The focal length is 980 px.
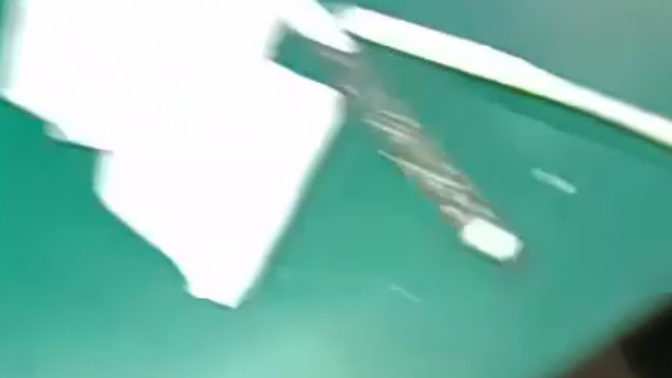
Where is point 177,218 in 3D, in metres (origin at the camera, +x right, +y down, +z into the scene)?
(-0.055, 0.010, 0.343)

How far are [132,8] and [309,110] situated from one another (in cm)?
7.8

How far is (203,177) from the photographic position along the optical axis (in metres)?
0.348

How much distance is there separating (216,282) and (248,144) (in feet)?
0.168

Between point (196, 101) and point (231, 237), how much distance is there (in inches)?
2.07

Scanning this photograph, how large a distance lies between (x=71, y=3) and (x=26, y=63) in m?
0.029

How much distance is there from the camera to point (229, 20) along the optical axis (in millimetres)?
366

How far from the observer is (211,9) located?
14.49 inches

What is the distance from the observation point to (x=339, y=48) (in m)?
0.360

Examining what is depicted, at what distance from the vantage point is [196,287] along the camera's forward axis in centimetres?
33.3

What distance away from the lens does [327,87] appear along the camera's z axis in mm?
354

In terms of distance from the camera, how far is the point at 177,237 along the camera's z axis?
0.341 m

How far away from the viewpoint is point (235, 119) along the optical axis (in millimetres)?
352

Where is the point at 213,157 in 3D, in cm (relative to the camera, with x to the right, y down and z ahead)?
(-4.4, -1.1, 35.0)

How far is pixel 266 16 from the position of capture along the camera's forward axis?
1.207ft

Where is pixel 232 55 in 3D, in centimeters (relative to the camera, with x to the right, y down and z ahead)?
(-3.8, -5.0, 36.0)
